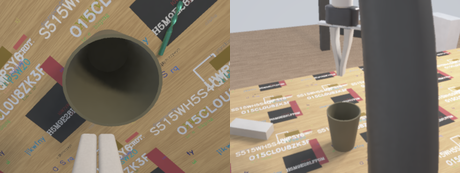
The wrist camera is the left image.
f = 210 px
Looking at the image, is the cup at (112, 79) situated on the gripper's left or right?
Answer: My answer: right.
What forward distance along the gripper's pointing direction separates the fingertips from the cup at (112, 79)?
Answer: 182 millimeters in the pointing direction.
